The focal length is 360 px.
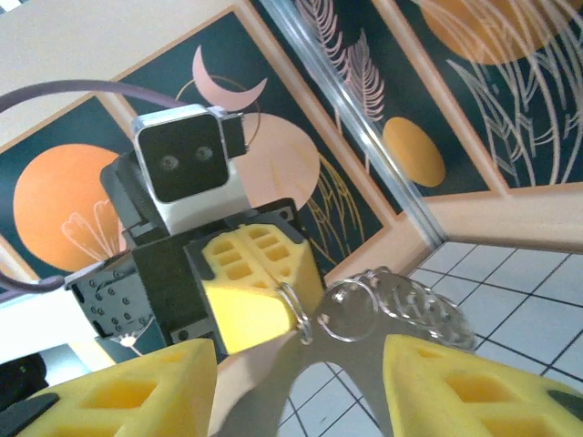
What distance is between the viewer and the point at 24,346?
0.33 metres

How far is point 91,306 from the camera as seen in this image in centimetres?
29.1

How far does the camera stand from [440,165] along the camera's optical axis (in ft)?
2.41

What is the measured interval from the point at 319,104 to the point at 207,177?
0.70 meters

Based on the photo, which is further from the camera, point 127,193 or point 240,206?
point 127,193

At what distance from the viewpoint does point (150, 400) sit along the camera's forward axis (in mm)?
63

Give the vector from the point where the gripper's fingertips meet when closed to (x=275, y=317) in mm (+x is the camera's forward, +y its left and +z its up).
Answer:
(43, 8, -2)

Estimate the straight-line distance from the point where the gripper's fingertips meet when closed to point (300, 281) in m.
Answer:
0.05

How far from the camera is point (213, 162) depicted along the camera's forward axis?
19.5cm

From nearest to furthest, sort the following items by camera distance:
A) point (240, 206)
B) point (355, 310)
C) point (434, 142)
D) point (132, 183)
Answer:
point (355, 310), point (240, 206), point (132, 183), point (434, 142)

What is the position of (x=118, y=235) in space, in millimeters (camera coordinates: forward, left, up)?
(745, 358, -27)

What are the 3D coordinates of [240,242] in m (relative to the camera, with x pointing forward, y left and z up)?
(0.175, 0.025, -0.010)

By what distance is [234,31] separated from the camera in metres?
0.80

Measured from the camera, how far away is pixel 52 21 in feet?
2.30

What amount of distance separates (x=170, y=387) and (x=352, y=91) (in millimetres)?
840

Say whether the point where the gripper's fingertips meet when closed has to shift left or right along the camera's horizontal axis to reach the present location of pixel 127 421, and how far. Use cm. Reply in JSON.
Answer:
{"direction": "left", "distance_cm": 2.9}

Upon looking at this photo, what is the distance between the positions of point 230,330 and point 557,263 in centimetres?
60.8

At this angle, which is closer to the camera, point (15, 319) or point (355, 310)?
point (355, 310)

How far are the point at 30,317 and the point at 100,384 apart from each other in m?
0.32

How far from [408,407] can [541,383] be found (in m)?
0.03

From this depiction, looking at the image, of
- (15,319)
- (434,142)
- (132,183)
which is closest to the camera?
(132,183)

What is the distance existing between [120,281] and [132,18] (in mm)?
689

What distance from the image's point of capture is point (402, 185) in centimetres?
87.2

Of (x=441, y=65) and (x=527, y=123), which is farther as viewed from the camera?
(x=441, y=65)

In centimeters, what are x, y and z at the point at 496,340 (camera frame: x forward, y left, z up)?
(51.0, -29.3, -16.9)

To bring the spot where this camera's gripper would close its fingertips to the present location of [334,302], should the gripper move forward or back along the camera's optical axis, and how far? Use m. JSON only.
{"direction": "forward", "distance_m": 0.050}

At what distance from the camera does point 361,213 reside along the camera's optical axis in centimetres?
87.3
